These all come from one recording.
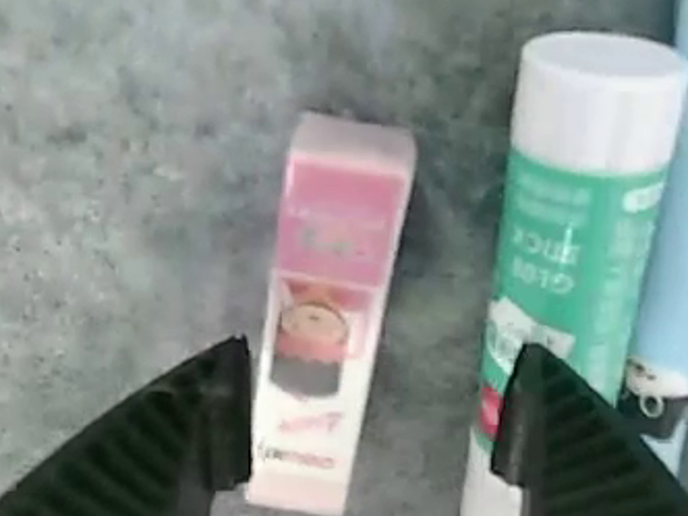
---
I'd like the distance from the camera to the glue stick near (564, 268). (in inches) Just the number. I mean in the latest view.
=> 4.8
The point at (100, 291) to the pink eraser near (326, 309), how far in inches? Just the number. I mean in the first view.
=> 1.6
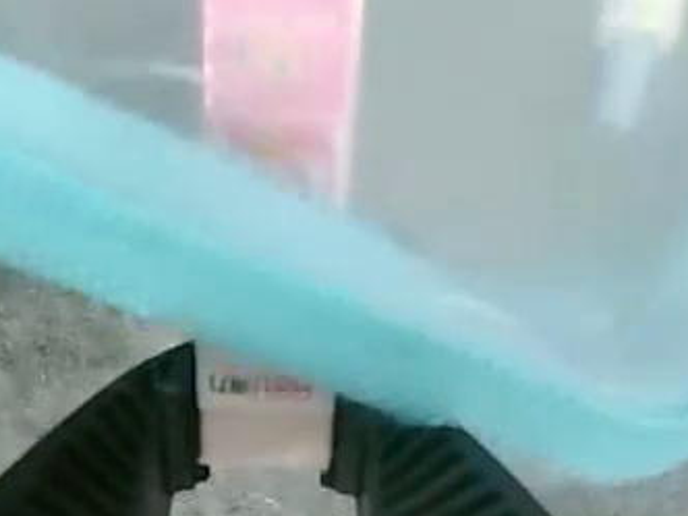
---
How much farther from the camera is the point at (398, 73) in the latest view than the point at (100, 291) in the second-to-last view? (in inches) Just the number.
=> 1.4
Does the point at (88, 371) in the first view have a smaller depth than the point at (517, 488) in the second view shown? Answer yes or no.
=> No
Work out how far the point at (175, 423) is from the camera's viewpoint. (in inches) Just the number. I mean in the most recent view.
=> 4.6
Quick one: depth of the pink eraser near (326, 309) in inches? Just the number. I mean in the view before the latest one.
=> 5.1
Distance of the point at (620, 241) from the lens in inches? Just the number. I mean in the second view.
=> 7.7
